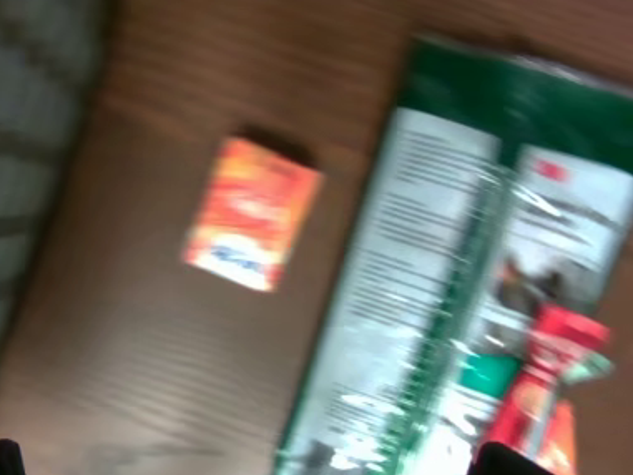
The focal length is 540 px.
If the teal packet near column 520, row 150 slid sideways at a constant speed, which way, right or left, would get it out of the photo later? left
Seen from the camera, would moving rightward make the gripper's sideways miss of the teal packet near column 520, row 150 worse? no
